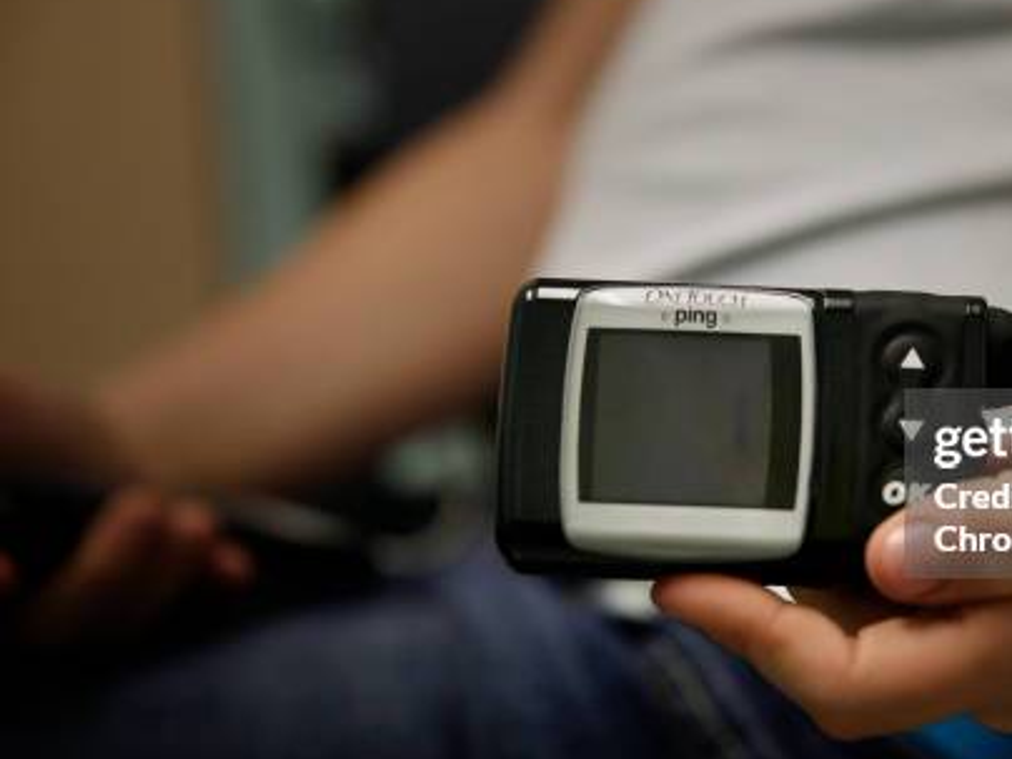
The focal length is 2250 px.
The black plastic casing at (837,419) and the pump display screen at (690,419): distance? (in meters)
Just about 0.023 m.
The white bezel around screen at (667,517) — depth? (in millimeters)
About 333 mm from the camera.
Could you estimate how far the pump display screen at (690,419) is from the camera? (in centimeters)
The camera is 34.0 cm from the pump display screen at (690,419).
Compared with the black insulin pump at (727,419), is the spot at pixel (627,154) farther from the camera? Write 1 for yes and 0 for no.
1
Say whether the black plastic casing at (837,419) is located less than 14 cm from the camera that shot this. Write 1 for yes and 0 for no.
0
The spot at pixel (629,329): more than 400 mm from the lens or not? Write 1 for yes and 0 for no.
0
